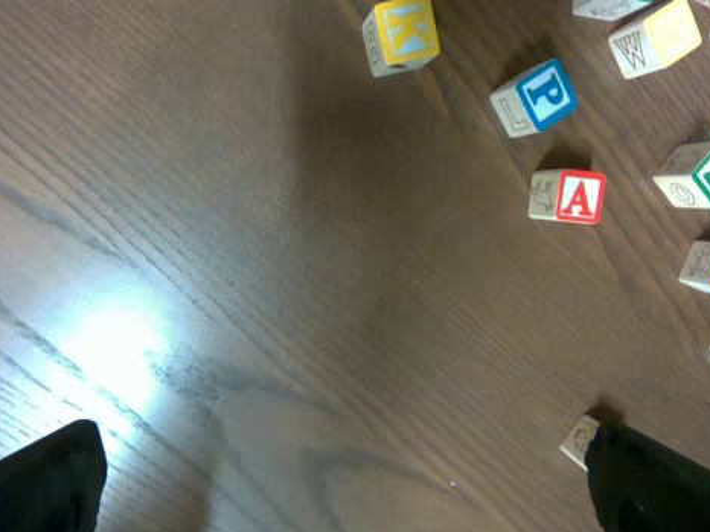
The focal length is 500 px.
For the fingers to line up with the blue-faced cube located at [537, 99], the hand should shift 10.7 cm to the right.
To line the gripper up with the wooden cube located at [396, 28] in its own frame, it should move 2.8 cm to the right and 7.5 cm up.
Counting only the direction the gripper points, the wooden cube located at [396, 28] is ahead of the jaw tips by 21.0 cm.
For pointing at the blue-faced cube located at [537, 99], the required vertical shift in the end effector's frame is up.
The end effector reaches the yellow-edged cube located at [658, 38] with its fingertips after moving 17.9 cm to the right, 7.1 cm up and 23.8 cm forward.
